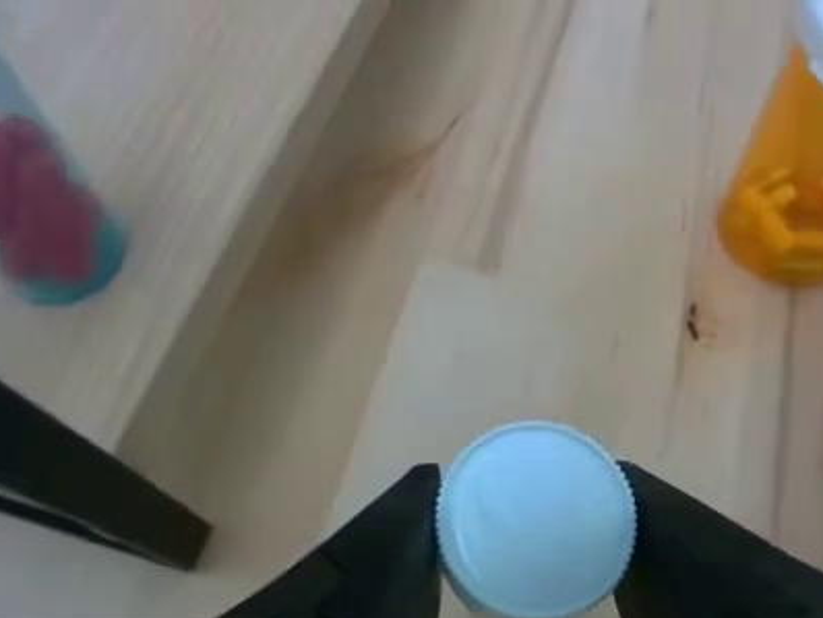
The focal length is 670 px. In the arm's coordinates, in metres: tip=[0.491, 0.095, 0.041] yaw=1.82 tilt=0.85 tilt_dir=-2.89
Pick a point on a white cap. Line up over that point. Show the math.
White cap: pixel (538, 507)
Going straight down, the gripper lands at: (521, 496)
Offset right in the image ≈ 0.000 m
Offset up in the image ≈ -0.008 m
Image right, in the arm's axes = (cos(yaw), sin(yaw)) = (cos(1.82), sin(1.82)) = (-0.247, 0.969)
Image up, in the arm's axes = (-sin(yaw), cos(yaw)) = (-0.969, -0.247)
Move = offset right × image right + offset up × image up = 0.000 × (-0.247, 0.969) + (-0.008) × (-0.969, -0.247) = (0.008, 0.002) m
Target = tip + move = (0.491, 0.095) + (0.008, 0.002) = (0.499, 0.097) m
Distance to move = √(0.008² + 0.002²) = 0.008 m
Already lined up (within 0.02 m)? 0.008 < 0.02, so yes
